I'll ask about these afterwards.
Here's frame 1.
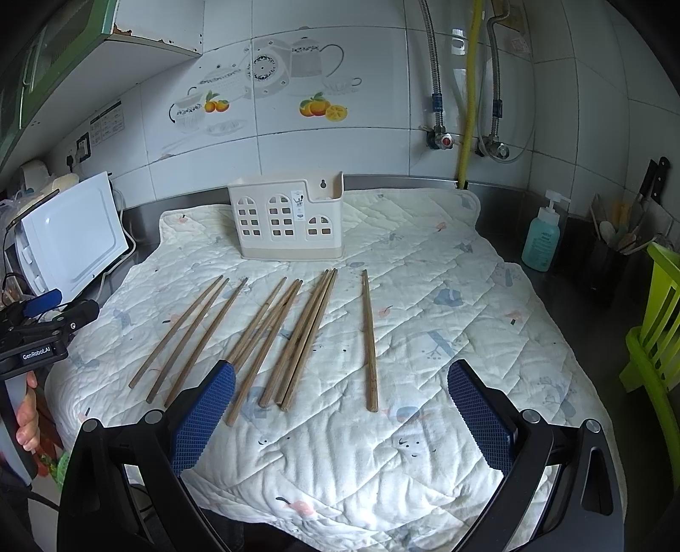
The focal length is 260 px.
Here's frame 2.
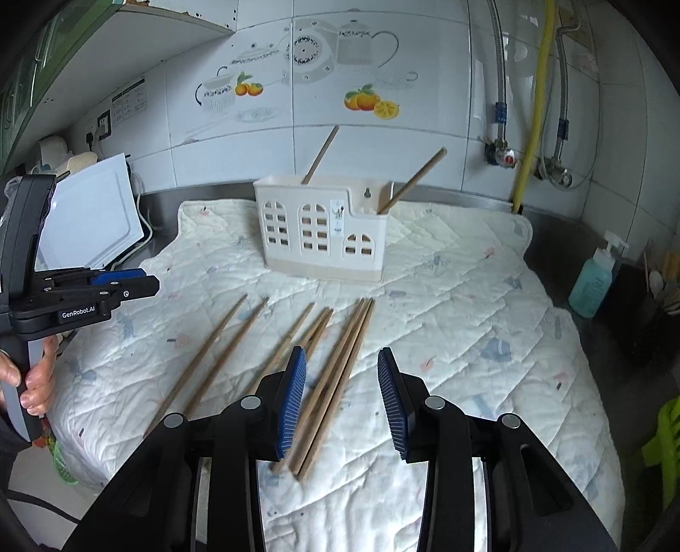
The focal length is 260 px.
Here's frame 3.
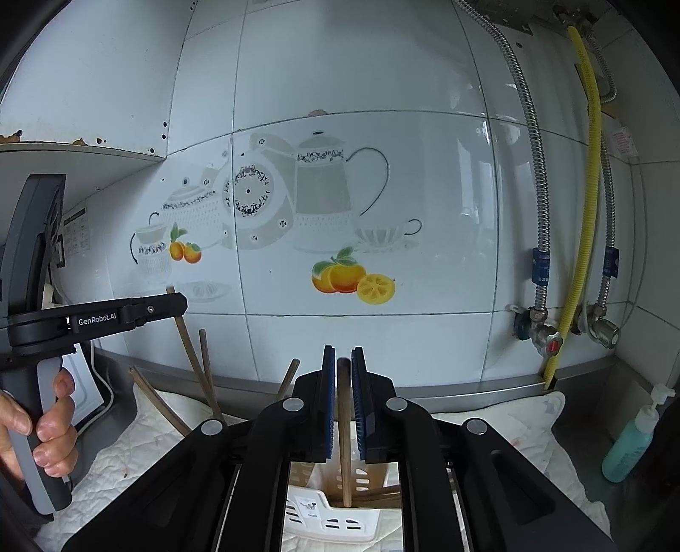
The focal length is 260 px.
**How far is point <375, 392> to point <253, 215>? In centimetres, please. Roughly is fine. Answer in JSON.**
{"estimate_cm": 28}

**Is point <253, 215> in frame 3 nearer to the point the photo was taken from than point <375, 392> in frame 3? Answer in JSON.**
{"estimate": false}

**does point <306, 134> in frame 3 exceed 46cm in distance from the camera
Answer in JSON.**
{"estimate": false}

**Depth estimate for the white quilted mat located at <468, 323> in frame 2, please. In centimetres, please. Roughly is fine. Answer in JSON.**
{"estimate_cm": 31}

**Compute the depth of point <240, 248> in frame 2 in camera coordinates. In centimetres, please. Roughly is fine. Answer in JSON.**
{"estimate_cm": 48}

